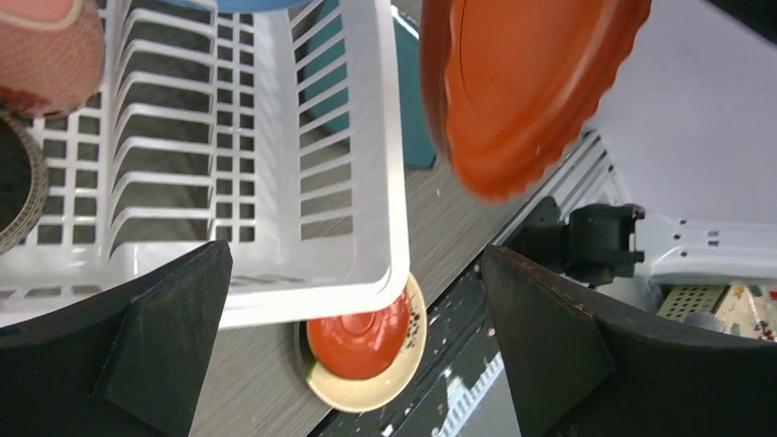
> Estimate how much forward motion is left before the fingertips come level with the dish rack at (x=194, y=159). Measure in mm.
146 mm.
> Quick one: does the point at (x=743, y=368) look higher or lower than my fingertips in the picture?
Lower.
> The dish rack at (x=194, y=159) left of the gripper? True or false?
True.
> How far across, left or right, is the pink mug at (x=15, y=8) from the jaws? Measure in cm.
Left: 16.8 cm.
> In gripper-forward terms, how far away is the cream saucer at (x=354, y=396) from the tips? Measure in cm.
3.6 cm.
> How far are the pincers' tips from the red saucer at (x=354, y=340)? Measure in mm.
284 mm.
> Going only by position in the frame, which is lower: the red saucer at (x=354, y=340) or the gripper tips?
The red saucer at (x=354, y=340).
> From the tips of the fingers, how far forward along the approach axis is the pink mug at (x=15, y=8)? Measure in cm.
12.7 cm.
